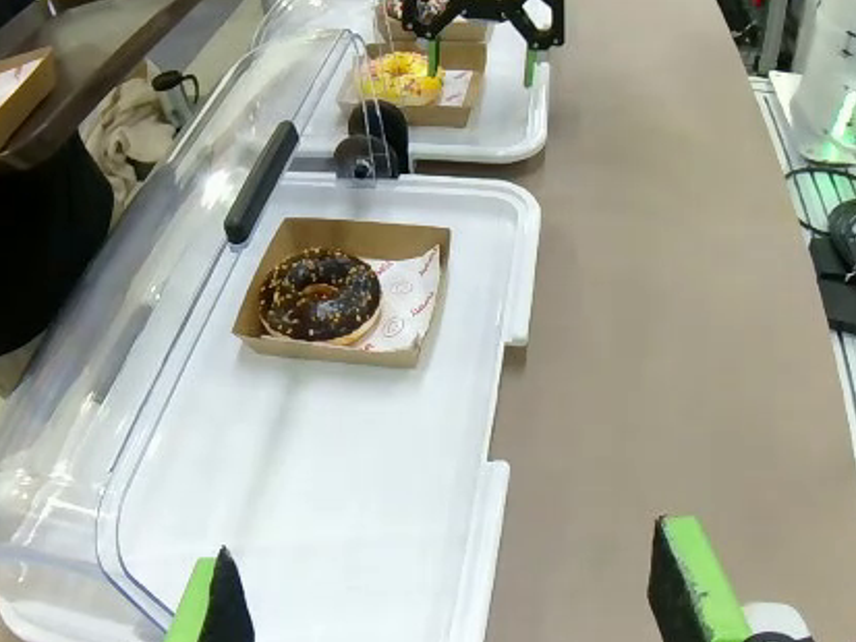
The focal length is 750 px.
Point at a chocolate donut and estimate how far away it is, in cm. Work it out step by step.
Position in the image: (322, 295)
Edges: (260, 296), (380, 296)
Span in pixels = 380 - 260 = 120 px
Real span: about 9.1 cm
Distance = focal length * real span / span in pixels = 750 * 9.1 / 120 = 56.9 cm
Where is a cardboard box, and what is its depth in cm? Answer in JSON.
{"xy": [376, 241], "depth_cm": 60.5}
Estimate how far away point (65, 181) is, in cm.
76.6
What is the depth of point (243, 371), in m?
0.552
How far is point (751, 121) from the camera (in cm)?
71.6
